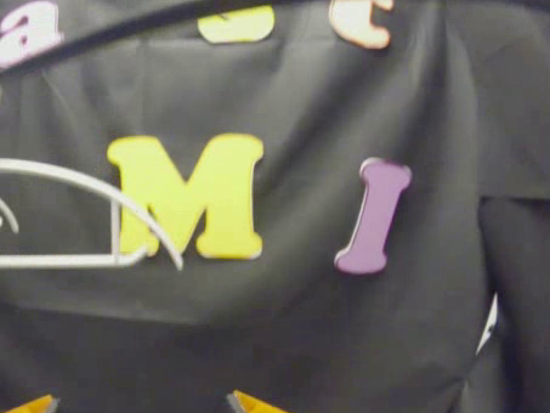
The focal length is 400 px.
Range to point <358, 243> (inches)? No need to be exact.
Approximately 36 in.
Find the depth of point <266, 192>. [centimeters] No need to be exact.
Approximately 89 cm.
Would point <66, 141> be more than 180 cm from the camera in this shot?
No.
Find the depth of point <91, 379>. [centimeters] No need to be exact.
Approximately 83 cm.
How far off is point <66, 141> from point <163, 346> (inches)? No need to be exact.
Approximately 24 in.
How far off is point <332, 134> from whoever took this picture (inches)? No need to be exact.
Approximately 36 in.
